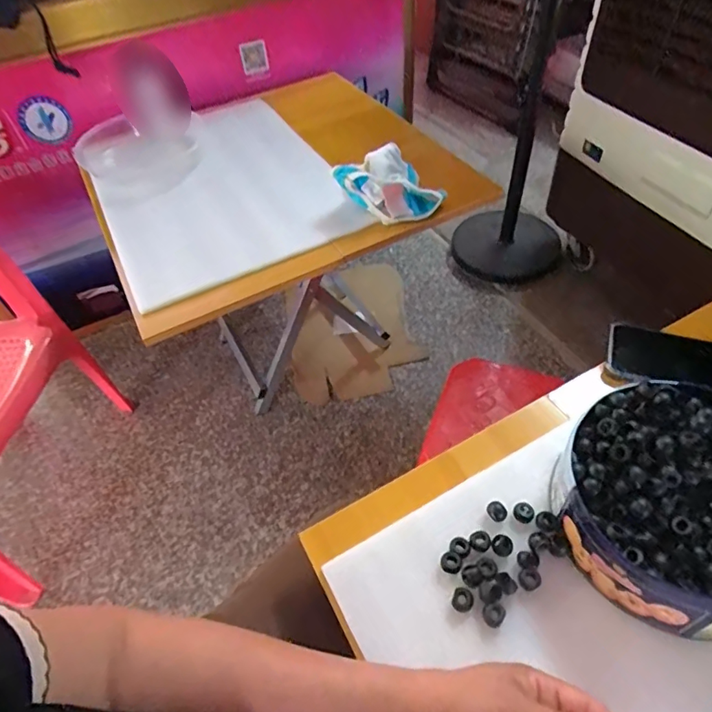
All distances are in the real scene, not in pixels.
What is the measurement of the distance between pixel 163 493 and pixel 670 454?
96.0cm

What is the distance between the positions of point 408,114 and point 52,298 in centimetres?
113.9

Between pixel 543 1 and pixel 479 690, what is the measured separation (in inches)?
87.44

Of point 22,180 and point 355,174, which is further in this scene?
point 22,180

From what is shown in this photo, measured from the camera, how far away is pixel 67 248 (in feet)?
4.231

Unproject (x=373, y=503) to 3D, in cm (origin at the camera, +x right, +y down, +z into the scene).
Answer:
(1.7, 14.4, 47.7)

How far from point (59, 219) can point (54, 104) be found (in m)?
0.268

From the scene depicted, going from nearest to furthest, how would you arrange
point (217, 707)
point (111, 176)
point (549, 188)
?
point (217, 707) < point (111, 176) < point (549, 188)

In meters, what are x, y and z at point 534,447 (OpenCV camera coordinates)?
(0.176, 0.090, 0.483)

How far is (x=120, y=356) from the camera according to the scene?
4.318 feet

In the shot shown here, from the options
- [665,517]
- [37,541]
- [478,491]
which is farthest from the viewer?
[37,541]

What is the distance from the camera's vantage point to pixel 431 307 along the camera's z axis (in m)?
1.372

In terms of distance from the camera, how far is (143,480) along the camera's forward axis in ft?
3.537

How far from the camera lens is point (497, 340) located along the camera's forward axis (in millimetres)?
1275

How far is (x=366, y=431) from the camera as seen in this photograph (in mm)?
1121

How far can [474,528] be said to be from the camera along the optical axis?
431 mm

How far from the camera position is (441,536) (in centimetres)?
43.1

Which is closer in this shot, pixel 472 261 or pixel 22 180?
pixel 22 180

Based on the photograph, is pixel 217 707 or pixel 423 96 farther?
pixel 423 96

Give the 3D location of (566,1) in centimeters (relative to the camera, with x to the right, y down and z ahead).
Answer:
(77.2, -130.3, 180.2)

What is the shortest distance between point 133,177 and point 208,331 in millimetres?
505

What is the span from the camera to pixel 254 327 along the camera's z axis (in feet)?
4.421

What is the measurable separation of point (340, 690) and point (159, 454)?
0.906m
